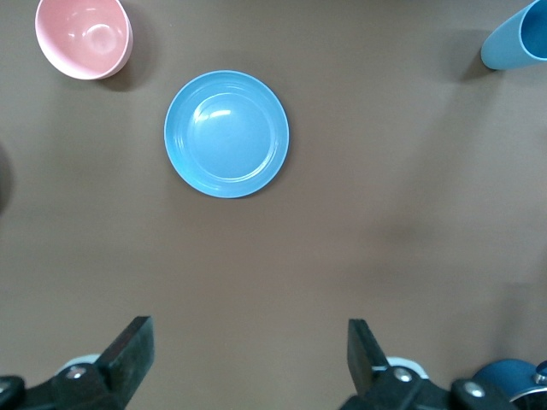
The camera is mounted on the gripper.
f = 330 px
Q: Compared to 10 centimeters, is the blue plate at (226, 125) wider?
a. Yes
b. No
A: a.
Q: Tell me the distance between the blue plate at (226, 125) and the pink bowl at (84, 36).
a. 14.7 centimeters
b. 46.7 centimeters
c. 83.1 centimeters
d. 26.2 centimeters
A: d.
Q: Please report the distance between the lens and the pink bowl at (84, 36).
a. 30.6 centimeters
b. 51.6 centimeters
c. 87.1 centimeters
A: b.
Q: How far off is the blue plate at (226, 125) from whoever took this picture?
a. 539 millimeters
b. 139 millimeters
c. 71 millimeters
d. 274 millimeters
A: a.
